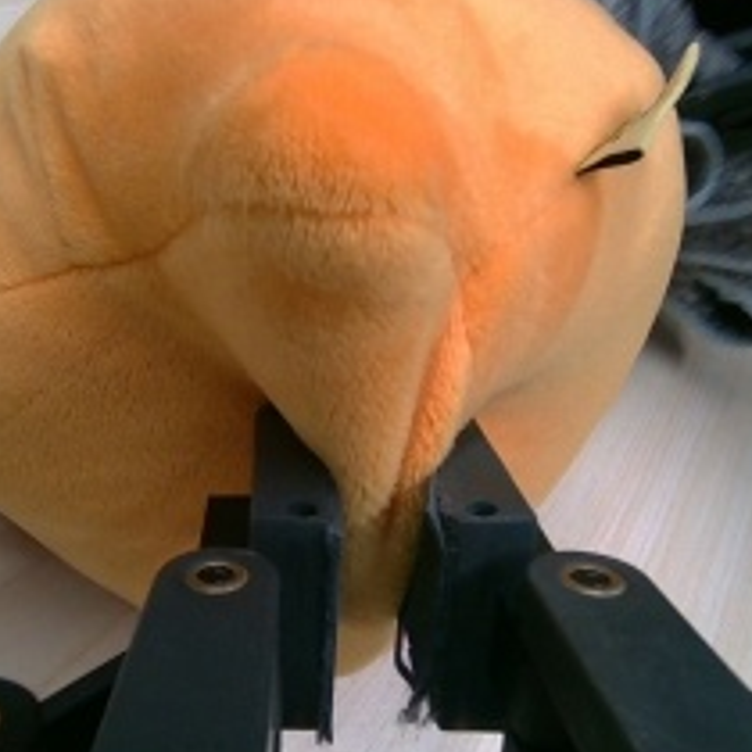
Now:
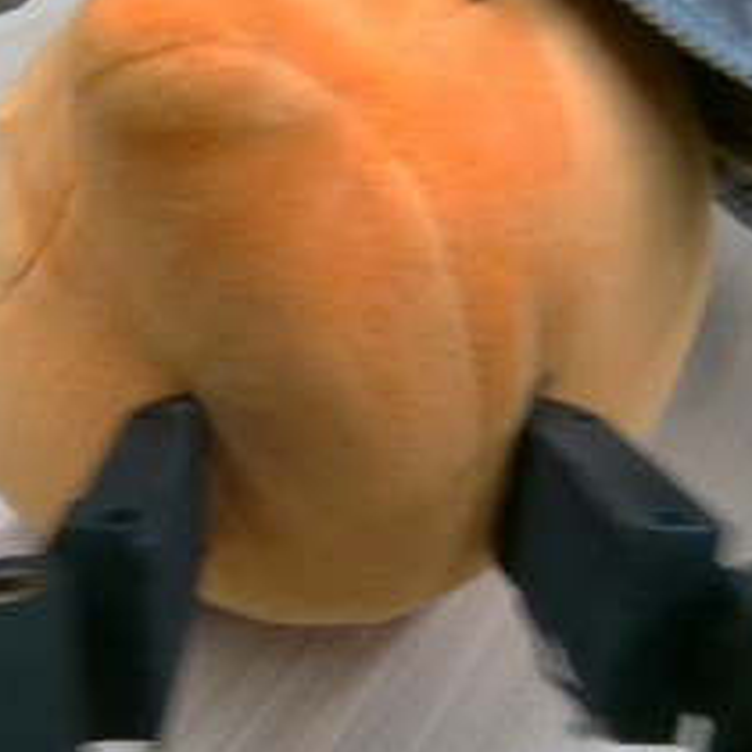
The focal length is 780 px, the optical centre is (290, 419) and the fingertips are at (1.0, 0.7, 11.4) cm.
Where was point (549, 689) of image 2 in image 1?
[398, 679]
